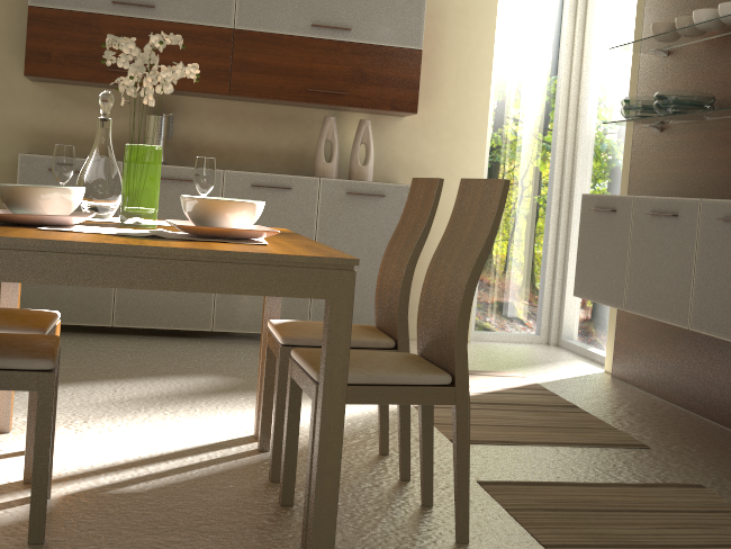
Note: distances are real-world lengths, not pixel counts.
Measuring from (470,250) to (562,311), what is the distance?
417 centimetres

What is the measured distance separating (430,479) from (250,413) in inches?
49.9

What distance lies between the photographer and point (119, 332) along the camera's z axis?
600cm

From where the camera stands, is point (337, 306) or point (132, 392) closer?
point (337, 306)

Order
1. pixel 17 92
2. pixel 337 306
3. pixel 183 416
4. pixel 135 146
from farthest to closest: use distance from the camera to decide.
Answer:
1. pixel 17 92
2. pixel 183 416
3. pixel 135 146
4. pixel 337 306

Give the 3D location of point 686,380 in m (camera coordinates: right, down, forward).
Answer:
(1.59, 0.53, 4.95)

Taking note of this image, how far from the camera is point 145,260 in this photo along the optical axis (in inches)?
90.7

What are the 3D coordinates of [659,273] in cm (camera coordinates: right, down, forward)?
(135, 0, 457)

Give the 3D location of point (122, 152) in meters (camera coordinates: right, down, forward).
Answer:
(-1.49, -0.75, 6.12)

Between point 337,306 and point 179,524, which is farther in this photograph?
point 179,524

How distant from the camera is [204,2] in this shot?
580cm

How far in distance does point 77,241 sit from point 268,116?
4118 mm

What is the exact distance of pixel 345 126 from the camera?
638 cm

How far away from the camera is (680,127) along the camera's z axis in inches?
201

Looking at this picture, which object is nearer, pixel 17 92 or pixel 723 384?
pixel 723 384

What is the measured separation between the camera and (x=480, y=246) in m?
2.73

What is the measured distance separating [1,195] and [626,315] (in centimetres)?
383

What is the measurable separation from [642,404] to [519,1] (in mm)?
3007

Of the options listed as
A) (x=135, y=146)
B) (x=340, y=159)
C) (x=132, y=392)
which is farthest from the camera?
(x=340, y=159)

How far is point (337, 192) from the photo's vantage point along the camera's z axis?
6067mm

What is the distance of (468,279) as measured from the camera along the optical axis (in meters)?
2.72

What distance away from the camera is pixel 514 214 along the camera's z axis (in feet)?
22.3

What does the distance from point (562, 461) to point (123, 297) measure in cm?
307
